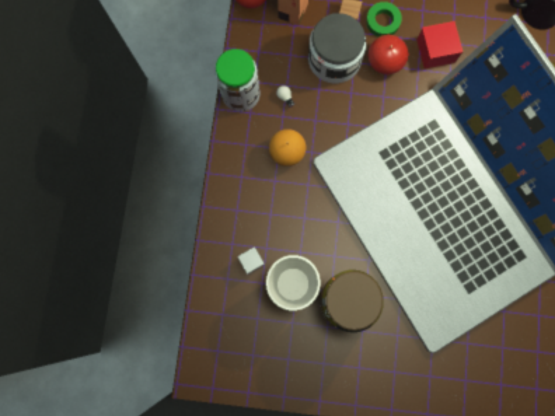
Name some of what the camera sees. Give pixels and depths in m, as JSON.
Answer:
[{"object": "cup", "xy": [293, 282], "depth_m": 1.123}, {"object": "cube", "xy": [439, 45], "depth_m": 1.119}]

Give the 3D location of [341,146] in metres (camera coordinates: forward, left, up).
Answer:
(1.143, -0.105, 0.101)

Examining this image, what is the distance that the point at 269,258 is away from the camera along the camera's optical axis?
1133 mm

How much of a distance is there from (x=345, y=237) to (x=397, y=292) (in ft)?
0.383

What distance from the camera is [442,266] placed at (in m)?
1.114

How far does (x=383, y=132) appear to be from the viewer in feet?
3.756

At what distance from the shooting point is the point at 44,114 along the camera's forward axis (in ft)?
4.209

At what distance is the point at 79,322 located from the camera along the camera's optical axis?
5.565 ft

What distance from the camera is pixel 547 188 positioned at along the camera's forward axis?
1047mm

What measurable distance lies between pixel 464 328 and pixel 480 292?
0.061 meters

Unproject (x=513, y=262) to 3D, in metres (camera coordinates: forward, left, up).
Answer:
(1.112, -0.373, -0.085)

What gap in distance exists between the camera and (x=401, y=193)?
1131 mm

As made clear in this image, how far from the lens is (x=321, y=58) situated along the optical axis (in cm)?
108.1
